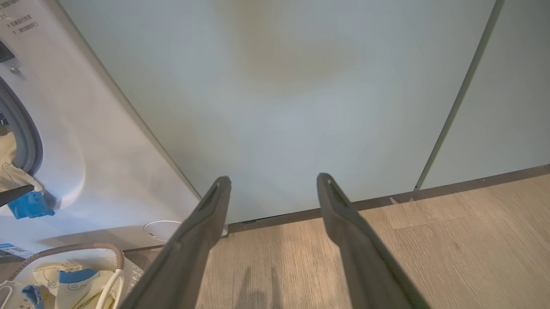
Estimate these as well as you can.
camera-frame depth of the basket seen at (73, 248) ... 416 mm
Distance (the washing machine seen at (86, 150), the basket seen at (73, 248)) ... 288 mm
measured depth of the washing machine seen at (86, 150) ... 283 mm
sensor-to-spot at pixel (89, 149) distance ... 283 mm
